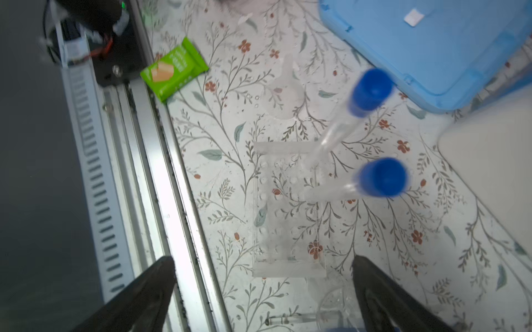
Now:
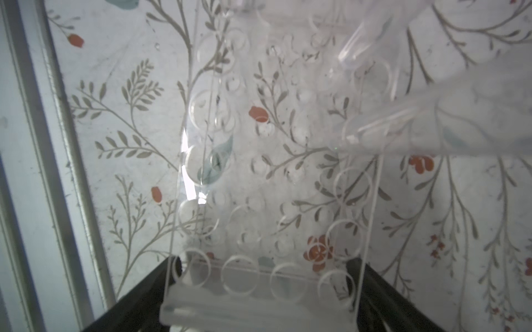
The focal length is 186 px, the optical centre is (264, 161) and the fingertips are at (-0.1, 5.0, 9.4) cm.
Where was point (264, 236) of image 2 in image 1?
[288, 246]
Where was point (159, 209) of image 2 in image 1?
[239, 243]
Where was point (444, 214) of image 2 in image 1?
[367, 220]
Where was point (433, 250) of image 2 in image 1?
[367, 238]
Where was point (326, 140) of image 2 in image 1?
[306, 197]
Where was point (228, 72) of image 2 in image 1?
[260, 177]
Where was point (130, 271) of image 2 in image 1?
[228, 278]
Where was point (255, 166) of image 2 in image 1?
[277, 214]
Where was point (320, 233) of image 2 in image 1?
[313, 240]
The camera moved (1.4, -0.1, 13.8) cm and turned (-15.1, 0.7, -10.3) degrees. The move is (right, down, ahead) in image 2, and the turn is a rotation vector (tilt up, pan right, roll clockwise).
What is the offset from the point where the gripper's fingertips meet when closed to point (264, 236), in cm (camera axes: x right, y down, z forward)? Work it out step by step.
Same point in image 1: (288, 246)
Lens distortion: small, but non-square pixels can throw off triangulation
Estimated depth ≈ 10.4 cm
Right of the camera ≈ 0.0 cm
Down from the camera ≈ 3.9 cm
From the fingertips = (right, down, depth) - fingertips = (0.0, 3.9, 10.4) - (-0.1, 5.0, 9.4) = (0.1, -1.1, 1.0) cm
Is that point where the fingertips would close? maybe
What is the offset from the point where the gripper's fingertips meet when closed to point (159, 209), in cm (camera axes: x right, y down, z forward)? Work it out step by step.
Same point in image 1: (239, 243)
Lens distortion: small
Without the rotation = (239, 243) rotated by (15.1, -0.7, 10.3) degrees = (229, 184)
Parallax in x = 229 - 159 = 70 px
Pixels from centre = 229 - 264 = -35 px
Depth = (focal length × move right - pixels from centre × move ahead) / parallax = (186 × 1.4 - (-35) × 13.8) / 70 = (260.4 - (-483)) / 70 = 743.4 / 70 = 10.6 cm
Right of the camera ≈ -6.0 cm
Down from the camera ≈ 2.5 cm
From the fingertips = (right, down, depth) - fingertips = (-6.0, 2.5, 10.6) - (-0.1, 5.0, 9.4) = (-5.9, -2.5, 1.2) cm
Is that point where the fingertips would close? no
